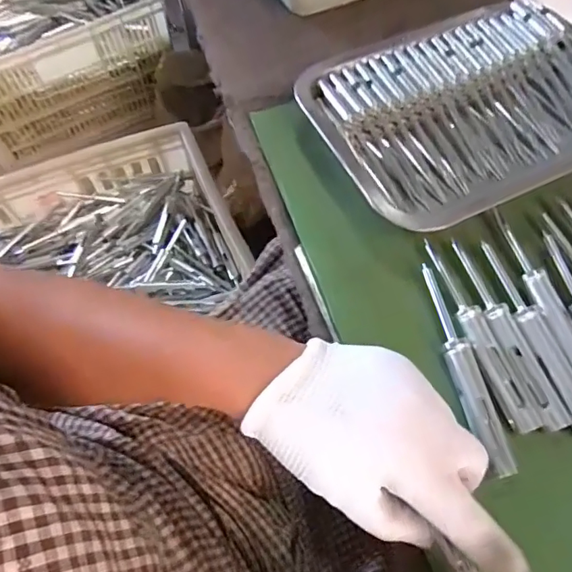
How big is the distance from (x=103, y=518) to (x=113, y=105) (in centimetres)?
110.2

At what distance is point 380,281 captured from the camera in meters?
0.368

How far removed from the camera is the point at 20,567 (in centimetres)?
17.2

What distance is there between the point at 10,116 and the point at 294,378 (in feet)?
3.472

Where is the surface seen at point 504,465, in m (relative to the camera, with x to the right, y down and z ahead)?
(0.132, 0.108, 0.289)

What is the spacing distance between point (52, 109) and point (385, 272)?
37.91 inches

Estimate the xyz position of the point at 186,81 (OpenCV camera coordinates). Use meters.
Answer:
(-0.206, -0.427, 1.080)

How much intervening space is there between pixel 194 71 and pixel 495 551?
1066 millimetres

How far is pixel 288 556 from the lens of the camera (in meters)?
0.431

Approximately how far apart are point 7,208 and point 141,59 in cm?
49.2

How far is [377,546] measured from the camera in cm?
45.2

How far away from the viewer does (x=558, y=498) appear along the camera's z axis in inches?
11.68

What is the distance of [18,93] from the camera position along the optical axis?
1.002 m

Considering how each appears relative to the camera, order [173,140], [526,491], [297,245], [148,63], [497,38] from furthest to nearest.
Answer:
[148,63] → [173,140] → [497,38] → [297,245] → [526,491]

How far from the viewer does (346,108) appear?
0.407 meters

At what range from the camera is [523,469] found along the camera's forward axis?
309mm

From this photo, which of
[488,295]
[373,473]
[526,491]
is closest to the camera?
[373,473]

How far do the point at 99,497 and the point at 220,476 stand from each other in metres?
0.241

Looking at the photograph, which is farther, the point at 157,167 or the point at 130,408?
the point at 157,167

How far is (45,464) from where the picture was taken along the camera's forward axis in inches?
8.18

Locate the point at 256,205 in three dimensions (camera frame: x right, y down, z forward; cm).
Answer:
(-5.4, -15.3, 96.8)

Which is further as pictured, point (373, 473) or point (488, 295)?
point (488, 295)

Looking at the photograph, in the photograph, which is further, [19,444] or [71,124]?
[71,124]
